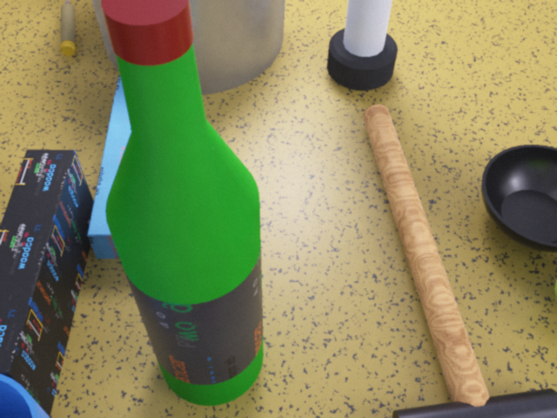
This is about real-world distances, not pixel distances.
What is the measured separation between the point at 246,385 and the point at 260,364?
0.060 feet

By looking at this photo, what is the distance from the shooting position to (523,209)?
0.531m

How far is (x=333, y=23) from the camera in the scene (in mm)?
690

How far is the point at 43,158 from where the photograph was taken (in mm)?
457

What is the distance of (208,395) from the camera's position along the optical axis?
0.414 m

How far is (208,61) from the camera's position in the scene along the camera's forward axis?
0.585 metres

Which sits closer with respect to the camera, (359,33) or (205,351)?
(205,351)

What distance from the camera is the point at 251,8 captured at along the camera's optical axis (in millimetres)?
562

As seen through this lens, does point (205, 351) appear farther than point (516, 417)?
No

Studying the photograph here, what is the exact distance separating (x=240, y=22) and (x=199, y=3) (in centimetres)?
4.8

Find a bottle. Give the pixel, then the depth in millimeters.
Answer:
(184, 212), 267 millimeters

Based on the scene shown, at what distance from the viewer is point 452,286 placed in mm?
489

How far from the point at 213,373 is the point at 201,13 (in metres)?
0.318

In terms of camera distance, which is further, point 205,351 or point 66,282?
point 66,282

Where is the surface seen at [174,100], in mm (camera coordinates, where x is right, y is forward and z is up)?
(-39, 232, 41)

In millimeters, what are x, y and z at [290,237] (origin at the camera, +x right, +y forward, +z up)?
(10, 516, -24)

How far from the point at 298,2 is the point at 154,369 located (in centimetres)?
46.1

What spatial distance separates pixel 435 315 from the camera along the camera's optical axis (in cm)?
44.9
